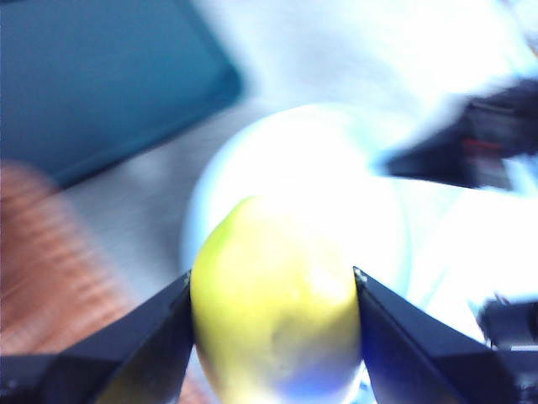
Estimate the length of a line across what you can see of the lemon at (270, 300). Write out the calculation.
Real span ≈ 4.7 cm
Edge pixels: (192, 304), (356, 296)
Span in the image = √((356 − 192)² + (304 − 296)²) = 164 px
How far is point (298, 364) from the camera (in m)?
0.100
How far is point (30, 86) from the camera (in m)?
0.303
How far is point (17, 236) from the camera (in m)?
0.233
